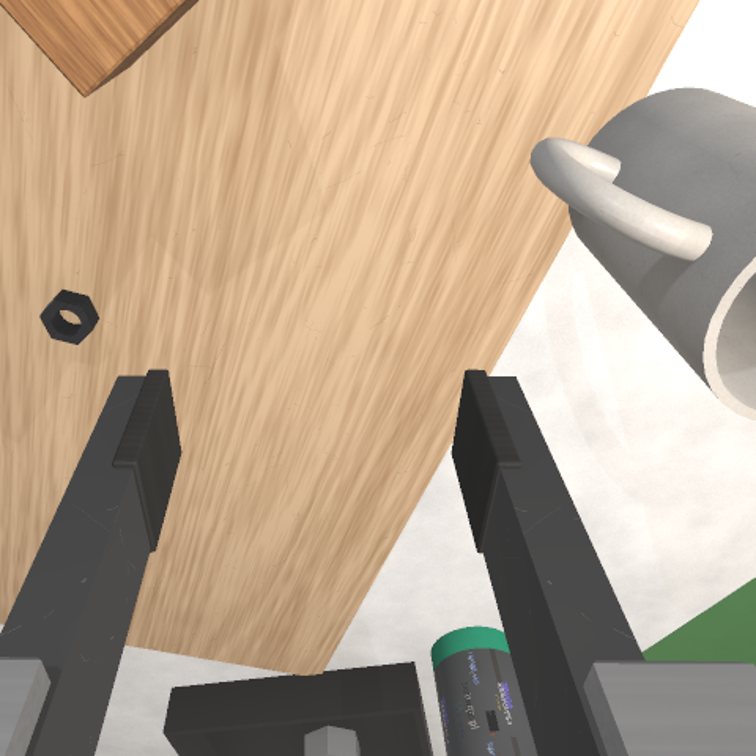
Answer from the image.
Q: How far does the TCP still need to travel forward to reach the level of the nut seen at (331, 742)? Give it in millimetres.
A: About 103 millimetres.
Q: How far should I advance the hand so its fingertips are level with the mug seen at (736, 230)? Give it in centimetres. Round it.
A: Close to 2 centimetres.
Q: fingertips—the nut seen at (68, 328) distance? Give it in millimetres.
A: About 159 millimetres.
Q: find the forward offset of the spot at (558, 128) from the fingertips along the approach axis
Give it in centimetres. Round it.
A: About 12 centimetres.
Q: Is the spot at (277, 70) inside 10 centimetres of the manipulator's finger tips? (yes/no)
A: no
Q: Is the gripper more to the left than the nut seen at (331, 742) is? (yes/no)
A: yes
